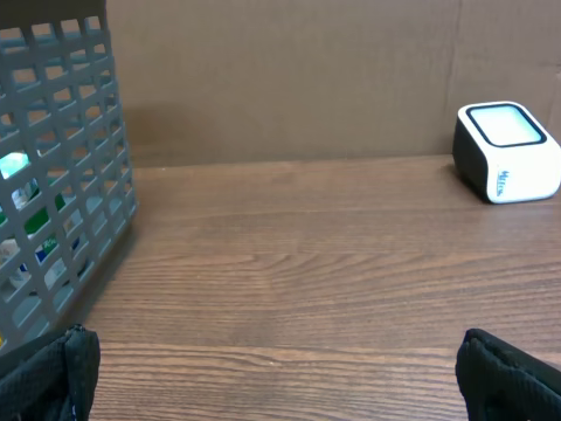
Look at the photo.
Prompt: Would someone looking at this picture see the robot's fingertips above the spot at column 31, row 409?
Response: Yes

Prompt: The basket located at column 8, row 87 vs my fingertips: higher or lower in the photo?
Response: Higher

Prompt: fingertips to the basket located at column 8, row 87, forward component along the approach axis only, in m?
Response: 0.170 m

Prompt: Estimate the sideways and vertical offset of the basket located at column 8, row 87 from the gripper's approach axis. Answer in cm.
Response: Left 16.3 cm; up 3.9 cm

